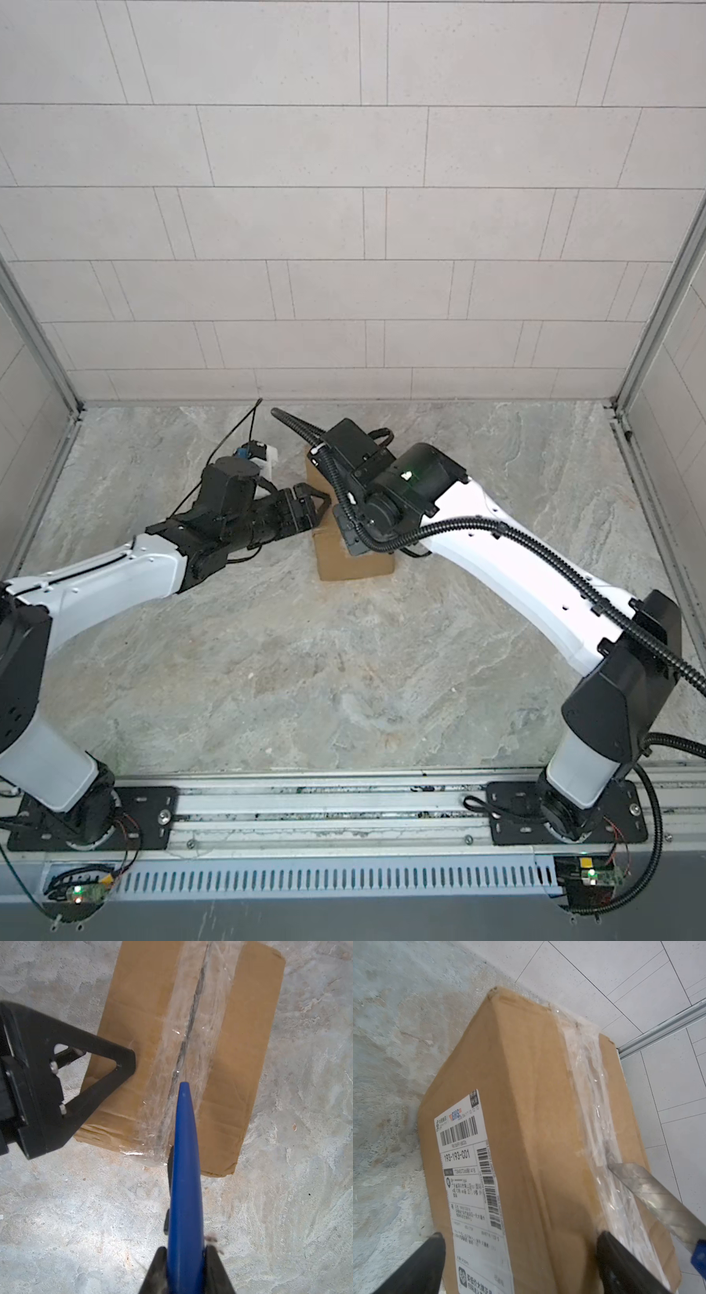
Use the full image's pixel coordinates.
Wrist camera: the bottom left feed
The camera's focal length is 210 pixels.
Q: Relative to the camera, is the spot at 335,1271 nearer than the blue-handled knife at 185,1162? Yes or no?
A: no
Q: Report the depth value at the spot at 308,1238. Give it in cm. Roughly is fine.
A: 32 centimetres
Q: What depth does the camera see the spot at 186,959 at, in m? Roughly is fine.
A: 0.18 metres
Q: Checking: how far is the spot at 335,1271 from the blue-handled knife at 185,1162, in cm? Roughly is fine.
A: 40 centimetres
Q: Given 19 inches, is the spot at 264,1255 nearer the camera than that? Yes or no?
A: yes
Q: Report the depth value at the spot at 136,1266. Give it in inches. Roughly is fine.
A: 12 inches
